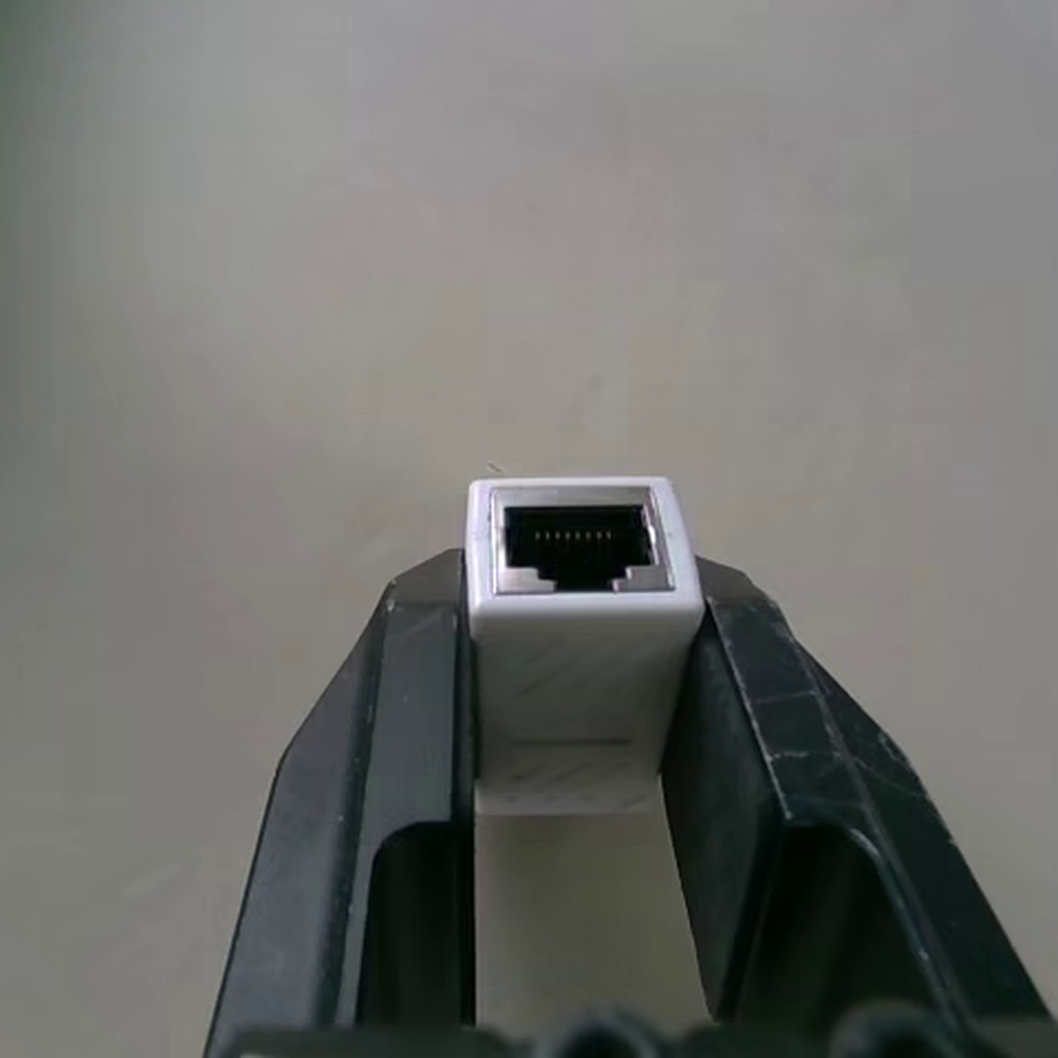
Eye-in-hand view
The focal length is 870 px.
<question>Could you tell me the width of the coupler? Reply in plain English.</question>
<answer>1.9 cm or so.</answer>
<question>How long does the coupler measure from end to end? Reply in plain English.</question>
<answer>Estimated 3.5 cm.</answer>
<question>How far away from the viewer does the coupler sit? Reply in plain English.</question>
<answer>Around 7.6 cm.</answer>
